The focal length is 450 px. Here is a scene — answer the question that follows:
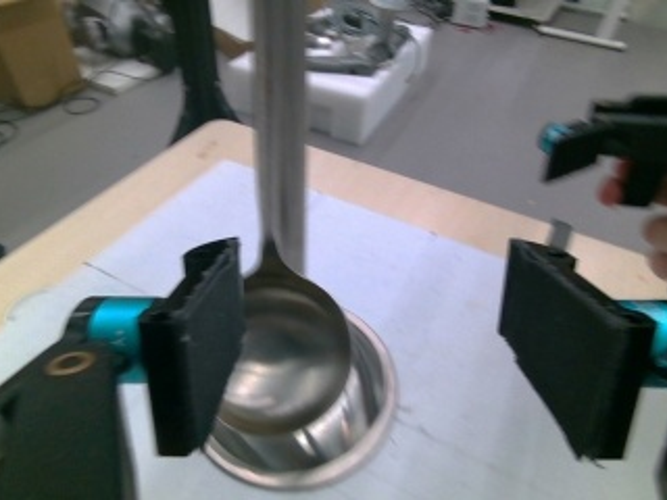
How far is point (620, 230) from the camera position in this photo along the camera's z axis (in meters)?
1.515

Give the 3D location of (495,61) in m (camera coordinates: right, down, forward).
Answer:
(0.907, -1.061, 2.540)

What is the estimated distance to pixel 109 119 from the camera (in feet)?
6.039

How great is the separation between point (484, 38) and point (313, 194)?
9.262ft

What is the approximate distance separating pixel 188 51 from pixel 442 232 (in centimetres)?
103.5

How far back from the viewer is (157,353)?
6.8 centimetres

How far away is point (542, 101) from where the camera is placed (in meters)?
2.205

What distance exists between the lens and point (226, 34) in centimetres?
224.5

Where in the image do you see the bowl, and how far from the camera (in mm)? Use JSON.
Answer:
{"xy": [359, 428], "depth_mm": 296}

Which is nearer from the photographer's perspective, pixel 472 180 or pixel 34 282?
pixel 34 282

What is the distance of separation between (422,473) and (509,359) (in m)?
0.118

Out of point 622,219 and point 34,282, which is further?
point 622,219

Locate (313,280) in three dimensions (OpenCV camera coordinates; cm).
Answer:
(-1.7, 2.6, 39.6)

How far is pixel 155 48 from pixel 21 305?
6.839 feet

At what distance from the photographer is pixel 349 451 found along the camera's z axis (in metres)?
0.285

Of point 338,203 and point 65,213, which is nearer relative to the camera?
point 338,203

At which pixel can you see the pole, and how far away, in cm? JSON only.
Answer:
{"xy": [280, 126], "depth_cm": 17.6}

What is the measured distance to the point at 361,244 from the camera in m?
0.432

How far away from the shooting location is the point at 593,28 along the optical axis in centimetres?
301.4
